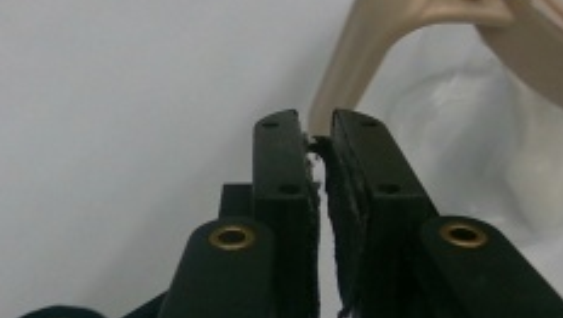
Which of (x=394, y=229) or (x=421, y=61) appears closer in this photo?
(x=394, y=229)

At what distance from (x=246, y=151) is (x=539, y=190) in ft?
0.36

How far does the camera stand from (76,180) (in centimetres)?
17.9

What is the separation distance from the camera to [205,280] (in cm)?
6.7

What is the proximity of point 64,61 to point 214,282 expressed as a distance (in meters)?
0.16

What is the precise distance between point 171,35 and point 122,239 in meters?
0.09

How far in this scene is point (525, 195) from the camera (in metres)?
0.20

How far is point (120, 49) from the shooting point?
20.7 cm

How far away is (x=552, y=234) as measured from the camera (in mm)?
191

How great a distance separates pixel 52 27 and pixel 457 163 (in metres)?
0.17

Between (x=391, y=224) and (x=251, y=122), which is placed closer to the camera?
(x=391, y=224)

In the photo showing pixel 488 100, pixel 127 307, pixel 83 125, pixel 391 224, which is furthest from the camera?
pixel 488 100

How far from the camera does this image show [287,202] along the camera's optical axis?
8.3 cm

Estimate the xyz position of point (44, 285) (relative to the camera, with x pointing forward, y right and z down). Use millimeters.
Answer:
(161, -73, 39)

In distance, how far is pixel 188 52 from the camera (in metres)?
0.21

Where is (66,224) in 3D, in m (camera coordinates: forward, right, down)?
(0.171, -0.070, 0.021)

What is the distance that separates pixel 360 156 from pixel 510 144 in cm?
13.4

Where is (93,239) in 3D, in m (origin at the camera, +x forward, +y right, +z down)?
(0.170, -0.061, 0.026)

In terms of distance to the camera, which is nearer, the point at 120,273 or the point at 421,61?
the point at 120,273

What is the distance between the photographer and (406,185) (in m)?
0.08

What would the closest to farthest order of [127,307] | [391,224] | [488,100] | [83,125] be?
[391,224] < [127,307] < [83,125] < [488,100]

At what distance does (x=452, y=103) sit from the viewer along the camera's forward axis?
8.33 inches

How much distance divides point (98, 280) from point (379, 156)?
110mm
